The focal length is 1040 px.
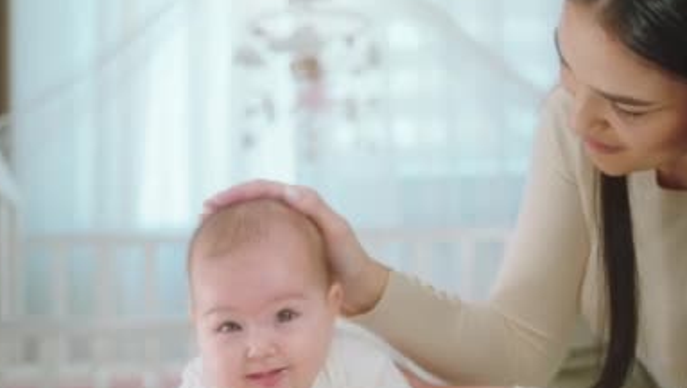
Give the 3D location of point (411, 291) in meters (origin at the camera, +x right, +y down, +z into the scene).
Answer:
(0.07, 0.11, 1.13)

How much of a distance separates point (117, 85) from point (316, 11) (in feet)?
1.67

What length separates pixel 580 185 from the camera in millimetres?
1123

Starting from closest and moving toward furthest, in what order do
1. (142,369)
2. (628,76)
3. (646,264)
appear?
(628,76) < (646,264) < (142,369)

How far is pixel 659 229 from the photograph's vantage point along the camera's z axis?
1040 mm

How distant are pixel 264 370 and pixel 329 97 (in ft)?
5.32

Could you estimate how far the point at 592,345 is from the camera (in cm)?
127

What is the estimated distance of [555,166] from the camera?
116cm

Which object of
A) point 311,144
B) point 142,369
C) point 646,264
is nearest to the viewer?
point 646,264

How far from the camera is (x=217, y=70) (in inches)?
102

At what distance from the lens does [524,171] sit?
250cm

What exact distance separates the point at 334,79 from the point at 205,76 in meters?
0.32

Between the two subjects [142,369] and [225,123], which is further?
[225,123]

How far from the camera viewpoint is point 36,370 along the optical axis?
2180mm

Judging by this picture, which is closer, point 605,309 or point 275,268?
point 275,268

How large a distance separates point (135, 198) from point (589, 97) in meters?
1.86

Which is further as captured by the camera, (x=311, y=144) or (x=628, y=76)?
(x=311, y=144)

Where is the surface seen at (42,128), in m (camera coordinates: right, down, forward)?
(-0.71, -0.15, 2.49)

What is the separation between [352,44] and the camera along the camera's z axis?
2.50m

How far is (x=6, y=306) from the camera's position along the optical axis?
2376mm

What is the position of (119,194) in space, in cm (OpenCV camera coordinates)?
(-55, 0, 258)

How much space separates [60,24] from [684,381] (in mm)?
2095

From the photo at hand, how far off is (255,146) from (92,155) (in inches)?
16.7
